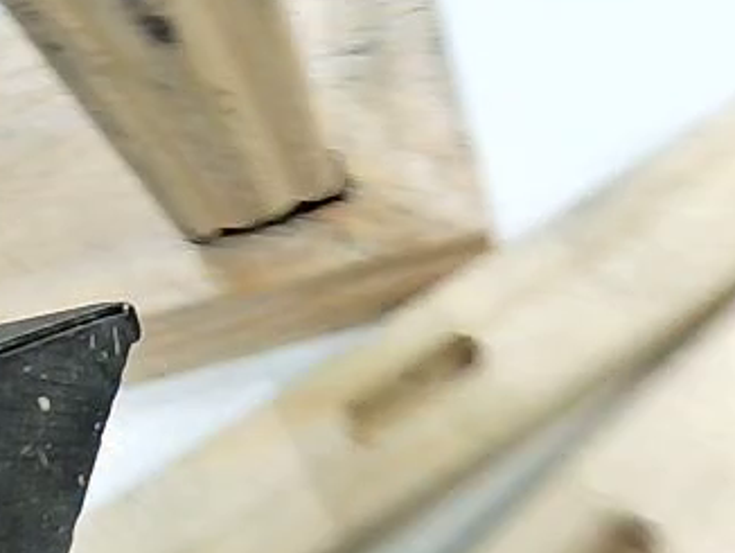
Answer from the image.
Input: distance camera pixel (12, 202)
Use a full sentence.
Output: The camera is separated from pixel (12, 202) by 187 mm.
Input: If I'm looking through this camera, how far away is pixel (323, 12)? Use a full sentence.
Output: Measured from the camera, pixel (323, 12) is 194 mm away.
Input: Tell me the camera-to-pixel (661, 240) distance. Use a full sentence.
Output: The range from the camera to pixel (661, 240) is 143 mm.
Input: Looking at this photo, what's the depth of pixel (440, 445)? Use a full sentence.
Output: Relative to the camera, pixel (440, 445) sits at a depth of 133 mm.
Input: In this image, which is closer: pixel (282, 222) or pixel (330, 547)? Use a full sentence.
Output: In the depth comparison of pixel (282, 222) and pixel (330, 547), the closer one is pixel (330, 547).
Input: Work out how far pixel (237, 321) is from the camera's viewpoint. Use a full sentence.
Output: Pixel (237, 321) lies at roughly 161 mm from the camera.
